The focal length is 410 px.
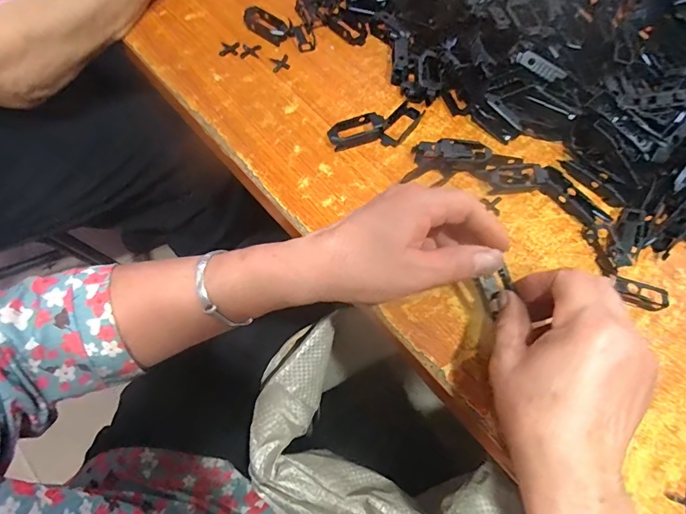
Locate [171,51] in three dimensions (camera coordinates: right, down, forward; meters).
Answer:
(-0.165, -0.198, 0.397)

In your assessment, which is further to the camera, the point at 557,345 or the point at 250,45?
the point at 250,45

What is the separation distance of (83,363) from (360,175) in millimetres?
242

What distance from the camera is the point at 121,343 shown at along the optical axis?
0.26 m

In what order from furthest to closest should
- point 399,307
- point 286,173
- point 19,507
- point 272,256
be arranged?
point 286,173, point 399,307, point 272,256, point 19,507

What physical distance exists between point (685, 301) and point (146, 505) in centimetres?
46.9

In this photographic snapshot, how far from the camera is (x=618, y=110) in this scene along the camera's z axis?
354mm

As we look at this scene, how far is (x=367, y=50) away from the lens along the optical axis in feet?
1.37

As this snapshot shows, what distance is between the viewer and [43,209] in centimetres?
46.5

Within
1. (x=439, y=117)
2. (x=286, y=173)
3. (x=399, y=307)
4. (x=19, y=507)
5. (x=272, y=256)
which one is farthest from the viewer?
(x=439, y=117)

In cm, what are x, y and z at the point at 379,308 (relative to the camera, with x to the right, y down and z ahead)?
(2.7, 3.8, 29.8)

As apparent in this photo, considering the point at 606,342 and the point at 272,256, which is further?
the point at 272,256

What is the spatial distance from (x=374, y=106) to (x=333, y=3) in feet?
0.48

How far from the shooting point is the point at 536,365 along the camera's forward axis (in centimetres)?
21.4

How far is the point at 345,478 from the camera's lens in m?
0.37

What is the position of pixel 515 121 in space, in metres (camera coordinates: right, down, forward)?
(0.152, -0.120, 0.363)

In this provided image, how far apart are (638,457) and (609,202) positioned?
20.0cm

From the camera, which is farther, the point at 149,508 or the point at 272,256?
the point at 149,508

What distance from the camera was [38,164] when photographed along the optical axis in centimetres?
44.1

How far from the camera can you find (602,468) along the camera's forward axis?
19.7 centimetres

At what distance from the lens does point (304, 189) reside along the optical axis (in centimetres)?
33.9

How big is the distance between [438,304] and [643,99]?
0.890ft

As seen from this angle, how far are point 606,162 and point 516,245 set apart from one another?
0.396ft
